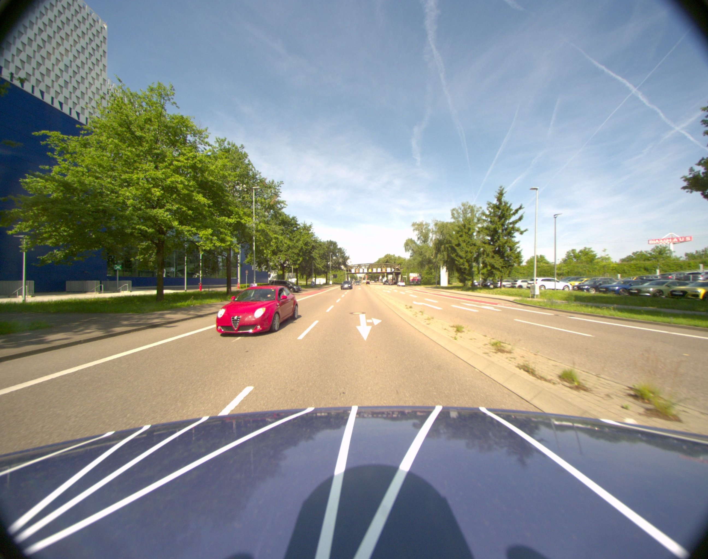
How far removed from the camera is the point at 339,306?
624 inches

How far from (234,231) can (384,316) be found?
16.2 meters

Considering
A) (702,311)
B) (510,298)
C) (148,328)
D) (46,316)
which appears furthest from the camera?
(510,298)

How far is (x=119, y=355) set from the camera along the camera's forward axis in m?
5.93

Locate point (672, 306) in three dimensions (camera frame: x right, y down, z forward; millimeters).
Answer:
(19099, 1432, 14963)

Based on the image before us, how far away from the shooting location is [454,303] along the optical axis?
62.4 feet

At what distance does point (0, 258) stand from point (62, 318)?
17.8 meters

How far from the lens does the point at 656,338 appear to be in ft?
25.3

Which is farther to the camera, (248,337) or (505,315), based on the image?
(505,315)

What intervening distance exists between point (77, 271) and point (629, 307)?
144ft

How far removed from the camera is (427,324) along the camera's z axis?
8111 millimetres

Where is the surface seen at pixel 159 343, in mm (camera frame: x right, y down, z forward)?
(-5566, 1746, 7049)

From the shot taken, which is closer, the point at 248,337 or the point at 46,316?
the point at 248,337

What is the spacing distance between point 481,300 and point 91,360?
24701mm

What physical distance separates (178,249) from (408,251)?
197 feet

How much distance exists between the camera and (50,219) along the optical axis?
1140cm

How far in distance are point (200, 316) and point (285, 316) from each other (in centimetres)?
562

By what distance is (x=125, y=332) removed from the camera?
824cm

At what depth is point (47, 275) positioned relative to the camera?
72.6ft

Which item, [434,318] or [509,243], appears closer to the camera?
[434,318]

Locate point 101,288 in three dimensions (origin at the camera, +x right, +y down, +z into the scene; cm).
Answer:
(-2726, 63, 2670)

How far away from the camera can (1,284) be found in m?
19.0

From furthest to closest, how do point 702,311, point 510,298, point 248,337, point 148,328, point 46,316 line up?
point 510,298, point 702,311, point 46,316, point 148,328, point 248,337
